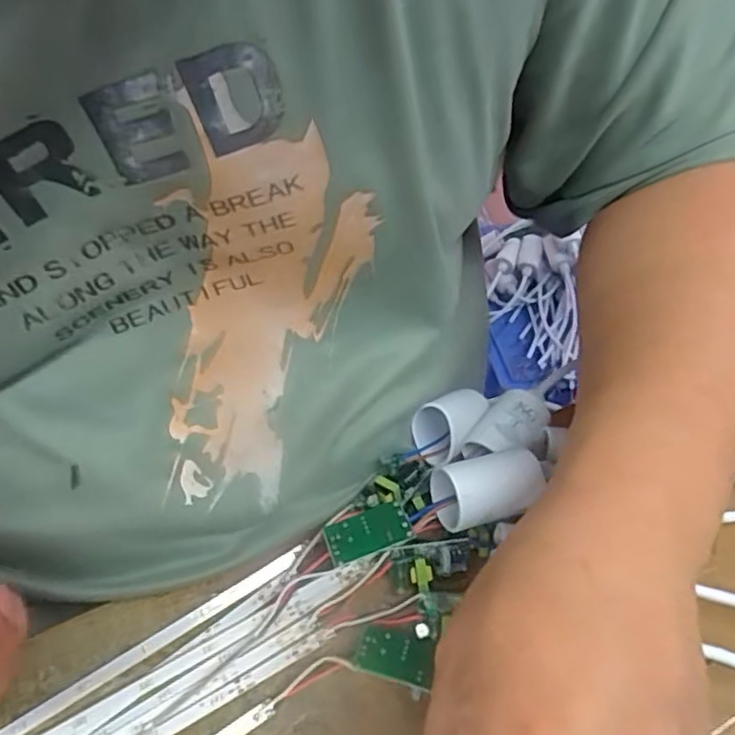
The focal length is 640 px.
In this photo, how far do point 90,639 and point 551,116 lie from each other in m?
0.29

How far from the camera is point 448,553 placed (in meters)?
0.27

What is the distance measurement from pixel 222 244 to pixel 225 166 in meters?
0.03

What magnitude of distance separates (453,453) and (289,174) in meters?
0.15

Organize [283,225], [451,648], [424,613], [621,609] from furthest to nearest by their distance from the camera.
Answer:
1. [424,613]
2. [283,225]
3. [451,648]
4. [621,609]

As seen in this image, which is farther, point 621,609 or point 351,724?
point 351,724

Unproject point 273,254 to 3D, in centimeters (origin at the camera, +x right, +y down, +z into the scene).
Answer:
(-3.6, -4.3, 24.6)

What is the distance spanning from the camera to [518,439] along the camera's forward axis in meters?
0.31

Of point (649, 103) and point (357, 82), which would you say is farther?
point (649, 103)

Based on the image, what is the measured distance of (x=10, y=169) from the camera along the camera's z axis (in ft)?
0.65

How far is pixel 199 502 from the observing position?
267 millimetres

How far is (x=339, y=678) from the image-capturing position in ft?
0.84

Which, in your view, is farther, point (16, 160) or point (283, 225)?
point (283, 225)

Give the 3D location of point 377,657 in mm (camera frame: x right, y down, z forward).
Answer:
(4, 112, 248)

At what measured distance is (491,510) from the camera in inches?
10.51

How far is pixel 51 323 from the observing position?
236 millimetres

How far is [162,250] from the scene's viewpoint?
241 mm

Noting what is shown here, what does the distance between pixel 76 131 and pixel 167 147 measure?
0.092ft

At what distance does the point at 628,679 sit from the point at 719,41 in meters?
0.25

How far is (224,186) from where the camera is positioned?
0.726 feet

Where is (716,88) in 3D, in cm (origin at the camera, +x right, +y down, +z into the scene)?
(14.7, -11.8, 27.1)

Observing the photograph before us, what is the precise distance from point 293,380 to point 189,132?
0.360ft

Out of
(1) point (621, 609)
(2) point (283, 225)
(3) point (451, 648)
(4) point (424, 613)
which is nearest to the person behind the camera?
(1) point (621, 609)
